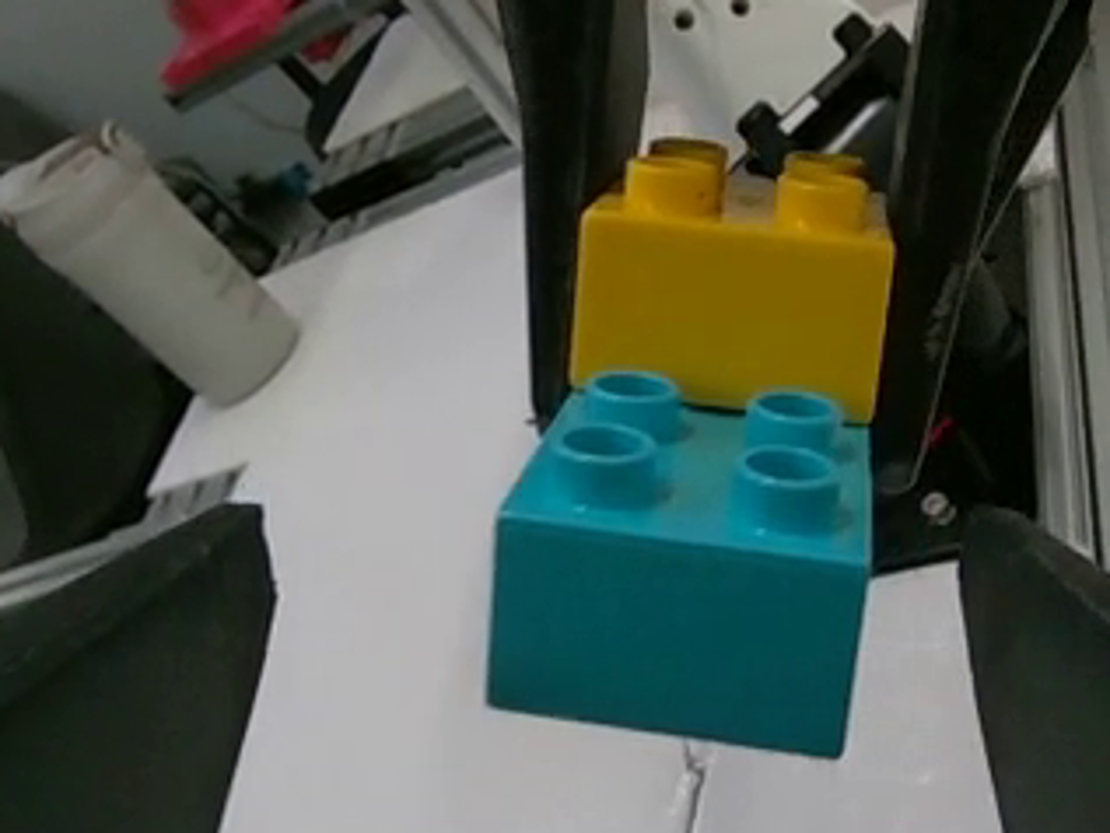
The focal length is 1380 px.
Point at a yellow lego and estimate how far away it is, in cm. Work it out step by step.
Pixel: (730, 285)
Endpoints: (578, 260), (888, 293)
Span in the image = sqrt((888 - 578)^2 + (293 - 260)^2) = 312 px
True span: about 3.1 cm
Depth = focal length * true span / span in the image = 1380 * 3.1 / 312 = 13.7 cm
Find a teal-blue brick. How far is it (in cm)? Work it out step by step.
Pixel: (677, 547)
Endpoints: (497, 529), (864, 582)
Span in the image = sqrt((864 - 497)^2 + (582 - 529)^2) = 371 px
True span: about 3.0 cm
Depth = focal length * true span / span in the image = 1380 * 3.0 / 371 = 11.2 cm
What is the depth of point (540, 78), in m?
0.147
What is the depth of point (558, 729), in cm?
55.4
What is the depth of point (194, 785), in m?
0.125
